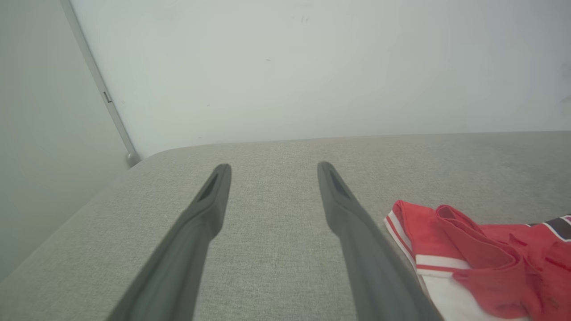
what is distance of the point at (125, 63) to the camera
Answer in meters. Answer in a sentence.
Answer:
The z-distance from the camera to the point at (125, 63) is 0.684 m.
Checking: how far is the point at (104, 212) from the point at (133, 273), in meters? Answer in a sentence.
Answer:
In the real scene, the point at (104, 212) and the point at (133, 273) are separated by 0.165 m, point to point.
What's the z-distance of the point at (104, 212) from the camera, in meters? Answer in a sentence.
Answer:
The point at (104, 212) is at a depth of 0.340 m.
what is distance of the point at (101, 43) to the camera
Answer in meters. Answer in a sentence.
Answer:
The depth at the point at (101, 43) is 0.660 m.
Tell me how far into the scene the point at (155, 222) sits, measured from the camera. Answer in meters. Answer in a sentence.
Answer:
In camera coordinates, the point at (155, 222) has a depth of 0.301 m.
